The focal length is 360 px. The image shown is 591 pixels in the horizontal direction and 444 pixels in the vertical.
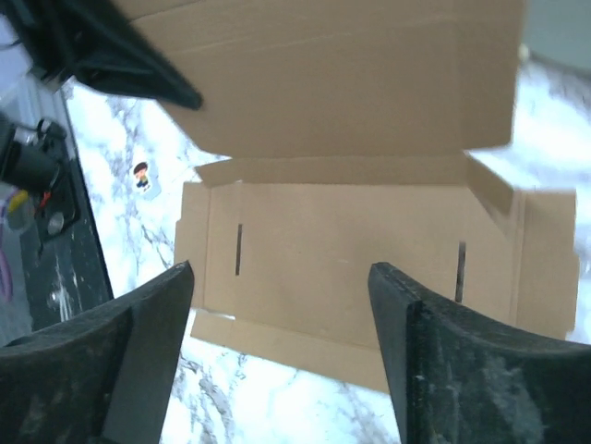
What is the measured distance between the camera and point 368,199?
298mm

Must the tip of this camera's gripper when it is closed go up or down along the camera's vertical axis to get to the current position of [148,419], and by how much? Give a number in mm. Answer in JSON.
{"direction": "down", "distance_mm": 37}

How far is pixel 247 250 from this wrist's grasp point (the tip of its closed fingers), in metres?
0.210

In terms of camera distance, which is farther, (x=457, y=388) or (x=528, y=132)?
(x=528, y=132)

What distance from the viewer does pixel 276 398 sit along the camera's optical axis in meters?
0.313

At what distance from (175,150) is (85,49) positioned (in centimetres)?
22.5

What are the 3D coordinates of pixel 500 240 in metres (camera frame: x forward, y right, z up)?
(0.253, 0.142, -0.012)

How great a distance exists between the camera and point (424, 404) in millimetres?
90

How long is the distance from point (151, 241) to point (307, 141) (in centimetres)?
24.7

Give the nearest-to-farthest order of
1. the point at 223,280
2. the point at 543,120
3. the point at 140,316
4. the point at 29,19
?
the point at 140,316, the point at 29,19, the point at 543,120, the point at 223,280

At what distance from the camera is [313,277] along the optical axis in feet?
1.069

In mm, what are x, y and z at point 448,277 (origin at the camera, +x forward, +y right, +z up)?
(270, 113, -40)

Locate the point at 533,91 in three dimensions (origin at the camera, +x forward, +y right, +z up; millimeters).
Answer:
(305, 200, 112)

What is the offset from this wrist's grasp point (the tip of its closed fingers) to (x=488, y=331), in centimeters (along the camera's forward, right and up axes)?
(-7.3, 4.7, -0.5)

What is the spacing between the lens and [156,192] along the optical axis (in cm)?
44.3

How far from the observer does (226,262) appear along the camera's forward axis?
0.364 metres

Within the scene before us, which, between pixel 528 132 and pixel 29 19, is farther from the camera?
pixel 528 132

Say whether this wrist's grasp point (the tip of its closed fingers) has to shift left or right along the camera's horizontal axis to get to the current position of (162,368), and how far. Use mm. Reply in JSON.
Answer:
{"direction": "left", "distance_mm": 35}

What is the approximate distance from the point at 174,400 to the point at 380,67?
0.342 metres

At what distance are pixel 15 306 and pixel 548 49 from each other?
653mm

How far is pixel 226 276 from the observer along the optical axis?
363 mm

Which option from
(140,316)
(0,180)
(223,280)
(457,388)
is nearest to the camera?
(457,388)

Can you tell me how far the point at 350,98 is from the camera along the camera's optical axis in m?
0.220

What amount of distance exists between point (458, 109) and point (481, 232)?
0.101 metres

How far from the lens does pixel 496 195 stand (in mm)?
252

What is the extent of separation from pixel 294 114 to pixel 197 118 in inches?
3.40

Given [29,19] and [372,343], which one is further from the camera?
[372,343]
